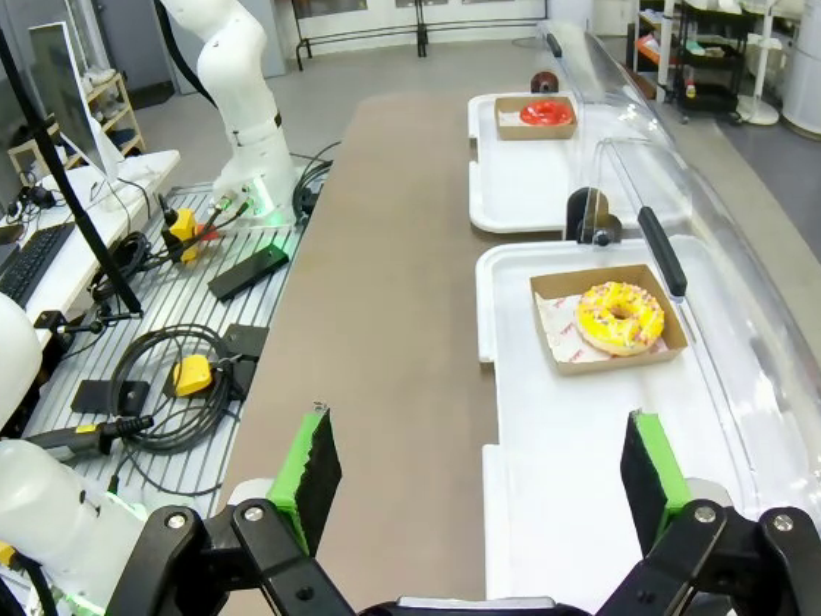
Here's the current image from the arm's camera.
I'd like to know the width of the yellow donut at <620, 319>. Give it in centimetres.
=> 9.2
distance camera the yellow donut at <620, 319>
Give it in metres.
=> 0.543
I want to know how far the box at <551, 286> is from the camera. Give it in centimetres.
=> 59.7
